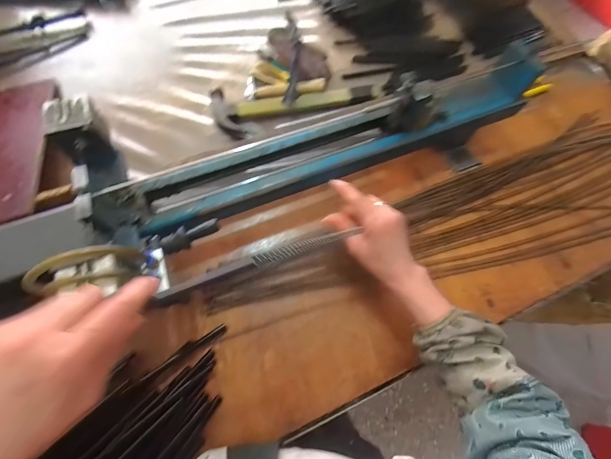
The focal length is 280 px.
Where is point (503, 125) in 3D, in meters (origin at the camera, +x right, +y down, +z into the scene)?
(0.401, -0.210, 0.574)

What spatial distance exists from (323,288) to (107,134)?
361 mm

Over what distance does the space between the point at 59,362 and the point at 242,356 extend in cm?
25.2

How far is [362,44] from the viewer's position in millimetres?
666

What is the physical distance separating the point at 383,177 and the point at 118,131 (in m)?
0.508

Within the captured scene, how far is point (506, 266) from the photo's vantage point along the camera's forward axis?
45.3 cm

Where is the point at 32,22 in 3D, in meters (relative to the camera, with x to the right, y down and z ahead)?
(-0.608, -0.460, 0.630)

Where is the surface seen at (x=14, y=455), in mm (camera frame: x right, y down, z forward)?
(-163, 126, 158)

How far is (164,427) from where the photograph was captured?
33.8cm

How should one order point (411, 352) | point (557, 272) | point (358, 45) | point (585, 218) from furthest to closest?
point (358, 45) > point (585, 218) > point (557, 272) > point (411, 352)

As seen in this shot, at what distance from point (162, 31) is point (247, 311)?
785 mm

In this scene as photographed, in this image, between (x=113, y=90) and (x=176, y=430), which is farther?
(x=113, y=90)

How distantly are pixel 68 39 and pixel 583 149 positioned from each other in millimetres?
1135

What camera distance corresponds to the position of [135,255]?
302 mm

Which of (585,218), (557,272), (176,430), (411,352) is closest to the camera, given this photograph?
(176,430)

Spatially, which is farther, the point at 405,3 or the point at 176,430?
the point at 405,3

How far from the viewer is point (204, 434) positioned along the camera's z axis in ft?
1.160

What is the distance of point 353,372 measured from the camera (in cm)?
39.9

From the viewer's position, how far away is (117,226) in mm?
362

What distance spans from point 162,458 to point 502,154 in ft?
2.332

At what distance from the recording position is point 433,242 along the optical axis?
0.474 meters

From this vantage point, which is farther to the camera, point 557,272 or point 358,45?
point 358,45

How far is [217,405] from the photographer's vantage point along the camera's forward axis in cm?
36.6
